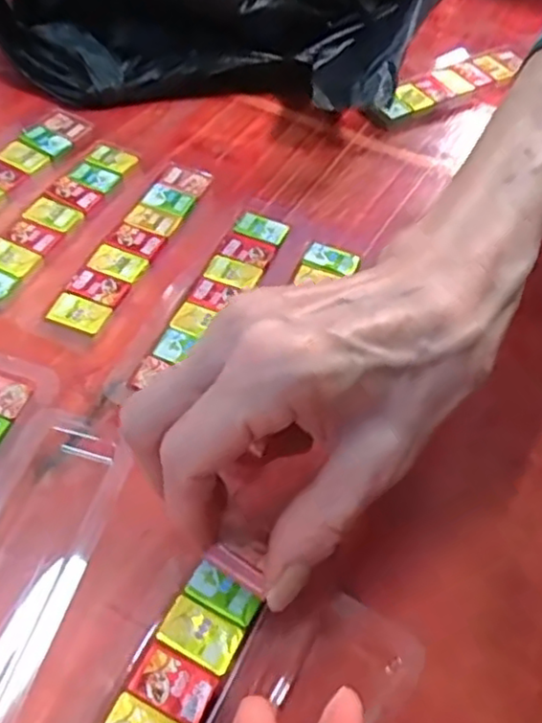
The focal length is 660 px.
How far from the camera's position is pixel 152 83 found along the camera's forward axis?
1.285 feet

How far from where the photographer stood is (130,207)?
34.1cm

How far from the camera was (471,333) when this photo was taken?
20.0 centimetres

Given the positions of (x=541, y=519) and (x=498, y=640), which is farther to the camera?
(x=541, y=519)

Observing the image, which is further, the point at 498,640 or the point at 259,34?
the point at 259,34

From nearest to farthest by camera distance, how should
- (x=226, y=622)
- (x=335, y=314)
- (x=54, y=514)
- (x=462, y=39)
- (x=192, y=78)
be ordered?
1. (x=335, y=314)
2. (x=226, y=622)
3. (x=54, y=514)
4. (x=192, y=78)
5. (x=462, y=39)

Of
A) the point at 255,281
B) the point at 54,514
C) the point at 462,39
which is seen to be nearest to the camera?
the point at 54,514

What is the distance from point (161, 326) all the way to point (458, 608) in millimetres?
166

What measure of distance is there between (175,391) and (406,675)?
0.404 feet

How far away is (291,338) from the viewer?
0.591 ft

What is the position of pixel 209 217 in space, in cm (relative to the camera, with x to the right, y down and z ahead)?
(-3.2, -7.4, 34.2)

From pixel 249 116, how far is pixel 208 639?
305mm

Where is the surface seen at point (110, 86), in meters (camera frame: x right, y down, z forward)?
(-0.093, -0.160, 0.384)

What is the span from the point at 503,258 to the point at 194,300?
14.0cm

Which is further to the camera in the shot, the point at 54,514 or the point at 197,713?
the point at 54,514

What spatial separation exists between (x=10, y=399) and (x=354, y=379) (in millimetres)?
154

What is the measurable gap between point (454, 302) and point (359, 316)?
32mm

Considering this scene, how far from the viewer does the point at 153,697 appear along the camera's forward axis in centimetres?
20.5

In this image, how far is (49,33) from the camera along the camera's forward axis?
391 millimetres

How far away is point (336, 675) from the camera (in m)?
0.218

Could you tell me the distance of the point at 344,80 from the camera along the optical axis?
0.369m

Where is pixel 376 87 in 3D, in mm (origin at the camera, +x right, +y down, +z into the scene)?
(58, -149, 362)

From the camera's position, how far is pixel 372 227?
348 mm
